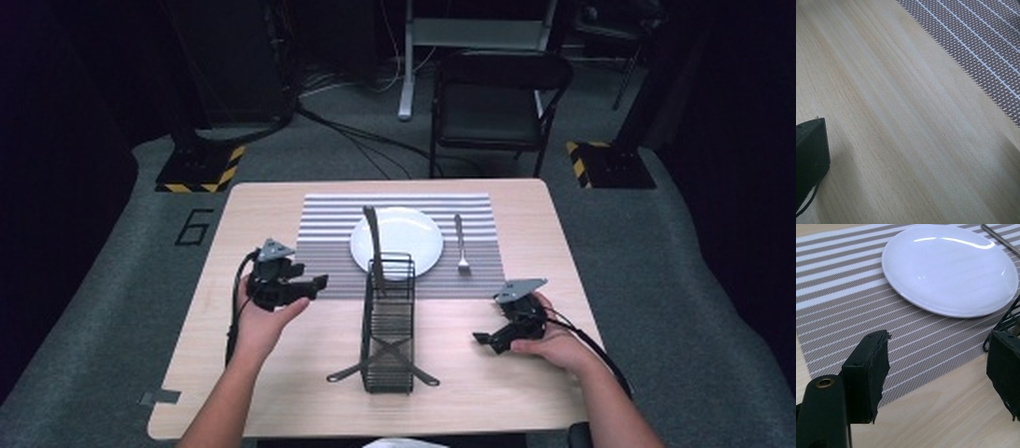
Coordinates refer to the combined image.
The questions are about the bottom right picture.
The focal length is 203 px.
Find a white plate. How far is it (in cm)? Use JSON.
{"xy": [950, 268], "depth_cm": 31.1}
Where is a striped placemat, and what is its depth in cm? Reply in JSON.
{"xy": [831, 284], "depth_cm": 27.3}
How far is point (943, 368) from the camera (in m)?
0.23
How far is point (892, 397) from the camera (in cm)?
20.2
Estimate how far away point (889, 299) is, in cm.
27.0
